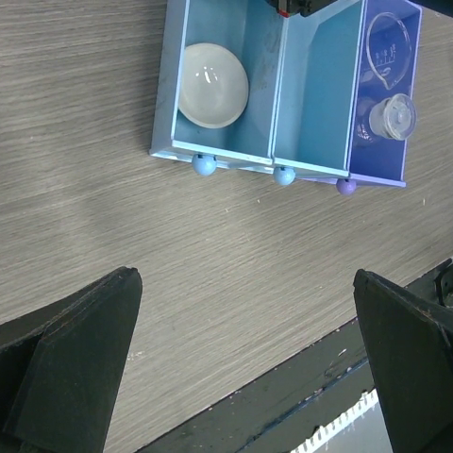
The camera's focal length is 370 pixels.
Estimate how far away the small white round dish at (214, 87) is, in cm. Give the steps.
Physical size ≈ 6.6 cm
Edges: (210, 128), (219, 45)
Size in pixels = √((219 − 210)² + (128 − 45)²) = 83 px
Depth = focal length × physical size ÷ size in pixels = 370 × 6.6 ÷ 83 = 29.4 cm
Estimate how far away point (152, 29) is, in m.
0.292
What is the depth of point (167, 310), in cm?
32.3
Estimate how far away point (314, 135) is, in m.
0.345
